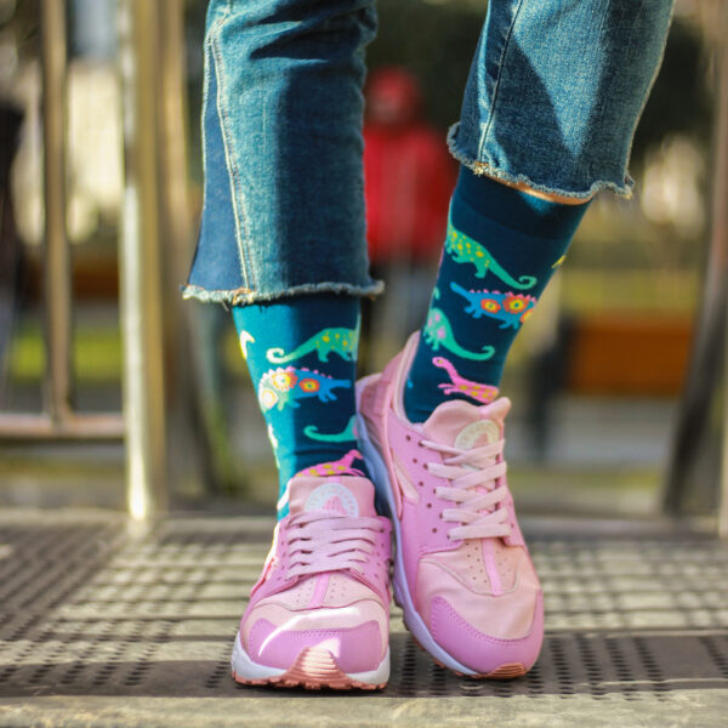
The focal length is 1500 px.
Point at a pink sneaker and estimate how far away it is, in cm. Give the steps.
Position in the image: (454, 528)
Edge pixels: (398, 356), (502, 676)
Size in the image = sqrt((502 - 398)**2 + (676 - 356)**2) = 336 px
True size ~ 21.9 cm
Depth = focal length * true size / size in the image = 1500 * 21.9 / 336 = 97.8 cm
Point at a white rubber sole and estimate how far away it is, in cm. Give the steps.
Position in the image: (398, 559)
Edge pixels: (357, 382), (442, 664)
Size in the image = sqrt((442 - 357)**2 + (664 - 382)**2) = 295 px
True size ~ 19.3 cm
Depth = focal length * true size / size in the image = 1500 * 19.3 / 295 = 98.1 cm
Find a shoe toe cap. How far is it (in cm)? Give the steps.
Position in the image: (316, 636)
Edge pixels: (242, 637), (386, 644)
Size in the image = sqrt((386 - 242)**2 + (644 - 637)**2) = 144 px
True size ~ 8.8 cm
Depth = focal length * true size / size in the image = 1500 * 8.8 / 144 = 91.7 cm
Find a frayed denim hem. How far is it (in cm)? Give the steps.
Position in the image: (280, 295)
Edge pixels: (183, 297), (382, 288)
Size in the image = sqrt((382 - 183)**2 + (297 - 288)**2) = 199 px
True size ~ 13.0 cm
Depth = focal length * true size / size in the image = 1500 * 13.0 / 199 = 98.0 cm
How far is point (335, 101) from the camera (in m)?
0.976
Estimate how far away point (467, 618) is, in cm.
94.1
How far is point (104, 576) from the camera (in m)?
1.158
